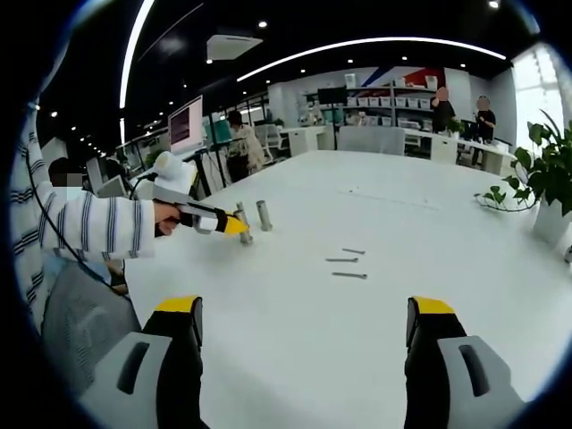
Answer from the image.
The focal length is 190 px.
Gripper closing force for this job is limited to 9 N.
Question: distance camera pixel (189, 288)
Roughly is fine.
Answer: 270 mm

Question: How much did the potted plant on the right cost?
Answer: Can't tell from the photo

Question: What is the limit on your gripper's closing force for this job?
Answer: My gripper's closing force is limited to 9 N.

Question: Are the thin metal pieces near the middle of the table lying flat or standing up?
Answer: Lying flat

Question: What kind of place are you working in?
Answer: An open office or lab-like workspace

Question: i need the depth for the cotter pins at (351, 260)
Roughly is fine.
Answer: 291 mm

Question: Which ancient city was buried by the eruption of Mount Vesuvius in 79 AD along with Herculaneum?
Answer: Pompeii was buried along with Herculaneum in that eruption.

